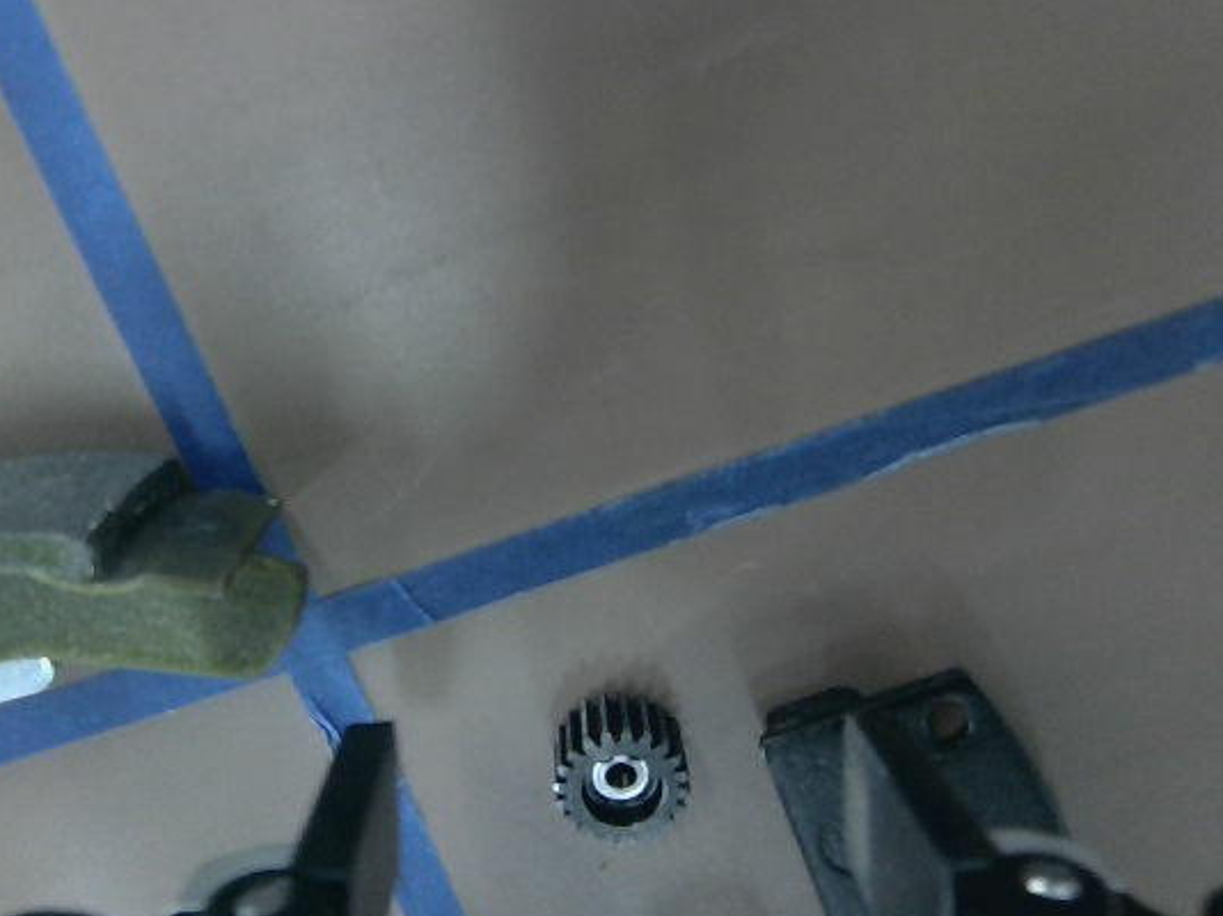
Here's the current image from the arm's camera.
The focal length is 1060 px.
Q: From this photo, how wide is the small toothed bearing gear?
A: 2.1 cm
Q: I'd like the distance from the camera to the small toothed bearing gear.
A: 17.1 cm
